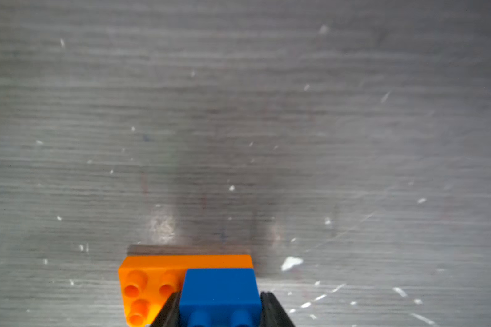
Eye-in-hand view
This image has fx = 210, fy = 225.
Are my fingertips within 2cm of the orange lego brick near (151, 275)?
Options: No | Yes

No

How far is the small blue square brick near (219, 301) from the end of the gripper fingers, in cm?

1.5cm.

